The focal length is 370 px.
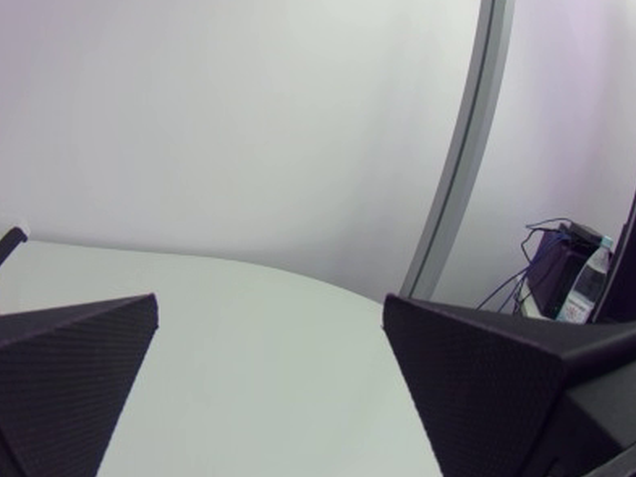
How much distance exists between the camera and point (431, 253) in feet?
2.394

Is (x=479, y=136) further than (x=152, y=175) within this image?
No

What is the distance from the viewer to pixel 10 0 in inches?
15.65

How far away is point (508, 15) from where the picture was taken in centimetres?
53.4

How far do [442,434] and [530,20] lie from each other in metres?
1.221

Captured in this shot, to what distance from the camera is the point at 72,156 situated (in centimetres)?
59.3

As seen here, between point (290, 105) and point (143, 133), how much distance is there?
306mm

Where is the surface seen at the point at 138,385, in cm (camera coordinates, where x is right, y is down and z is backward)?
(-22.5, 19.6, -40.9)

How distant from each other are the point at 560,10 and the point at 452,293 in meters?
1.065

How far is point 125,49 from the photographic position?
1.806 feet

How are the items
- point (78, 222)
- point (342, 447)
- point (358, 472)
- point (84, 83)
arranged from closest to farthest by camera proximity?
point (358, 472) → point (342, 447) → point (84, 83) → point (78, 222)

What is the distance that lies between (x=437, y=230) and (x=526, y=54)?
694mm

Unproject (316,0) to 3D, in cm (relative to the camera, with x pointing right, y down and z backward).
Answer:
(0.9, -48.5, -64.2)

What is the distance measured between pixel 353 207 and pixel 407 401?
50.0 centimetres

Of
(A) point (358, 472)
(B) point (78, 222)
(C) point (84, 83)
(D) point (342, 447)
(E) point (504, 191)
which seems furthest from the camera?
(E) point (504, 191)

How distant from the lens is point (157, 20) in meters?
0.550

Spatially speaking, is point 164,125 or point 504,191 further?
point 504,191

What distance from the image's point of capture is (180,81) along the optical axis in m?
0.620

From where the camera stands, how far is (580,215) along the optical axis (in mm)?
1359

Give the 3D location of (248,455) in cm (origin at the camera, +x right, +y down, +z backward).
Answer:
(-7.3, 25.4, -36.9)

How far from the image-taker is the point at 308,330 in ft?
2.087

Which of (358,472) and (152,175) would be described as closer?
(358,472)

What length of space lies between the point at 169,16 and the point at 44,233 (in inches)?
20.49
